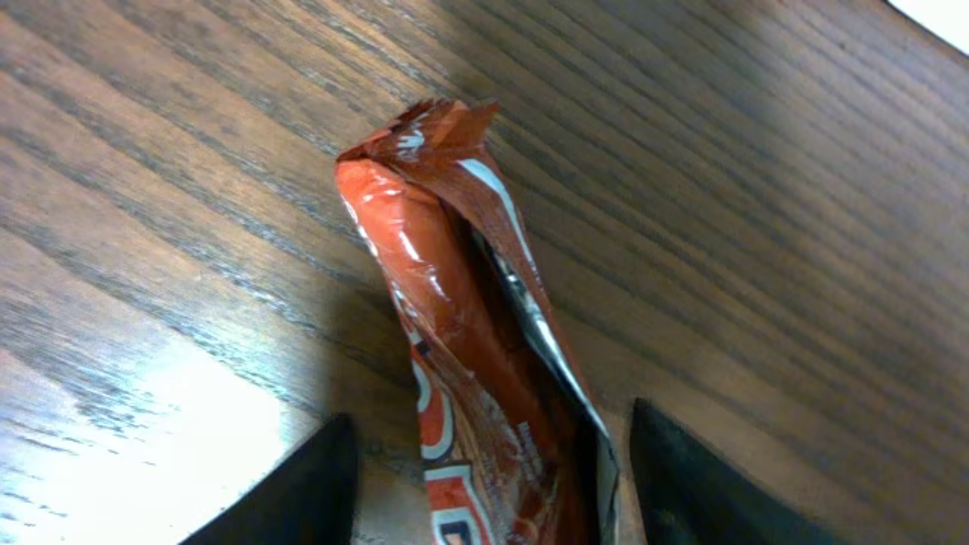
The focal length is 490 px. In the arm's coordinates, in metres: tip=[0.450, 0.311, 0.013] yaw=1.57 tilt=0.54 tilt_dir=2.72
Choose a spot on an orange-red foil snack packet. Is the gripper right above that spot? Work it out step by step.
Orange-red foil snack packet: at (517, 447)
Going straight down, the gripper lands at: (479, 450)
Offset right in the picture ≈ 0.001 m
Offset up in the picture ≈ 0.007 m
Picture right, in the arm's axes = (cos(yaw), sin(yaw)) = (cos(1.57), sin(1.57)) = (0.001, 1.000)
Picture up, in the arm's axes = (-sin(yaw), cos(yaw)) = (-1.000, 0.001)
Move = offset right · picture right + offset up · picture up = 0.001 · (0.001, 1.000) + 0.007 · (-1.000, 0.001) = (-0.007, 0.001) m
Target = tip + move = (0.450, 0.311) + (-0.007, 0.001) = (0.443, 0.312) m
Length of the move = √((-0.007)² + 0.001²) = 0.007 m
Lined up (within 0.02 m)? 0.007 < 0.02, so yes
